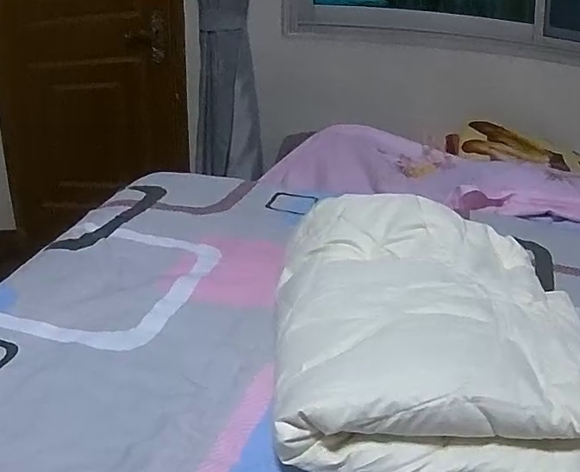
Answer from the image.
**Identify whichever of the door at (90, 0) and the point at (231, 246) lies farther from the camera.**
The door at (90, 0) sits farther back.

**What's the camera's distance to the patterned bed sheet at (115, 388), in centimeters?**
The patterned bed sheet at (115, 388) sits about 55.1 cm away.

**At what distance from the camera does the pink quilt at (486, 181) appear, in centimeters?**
Close to 116.5 cm.

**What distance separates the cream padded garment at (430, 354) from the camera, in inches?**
I'd say 18.0 in.

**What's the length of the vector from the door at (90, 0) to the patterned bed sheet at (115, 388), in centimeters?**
Looks like 208.9 cm.

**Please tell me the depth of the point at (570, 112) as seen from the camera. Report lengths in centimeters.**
210.7 cm.

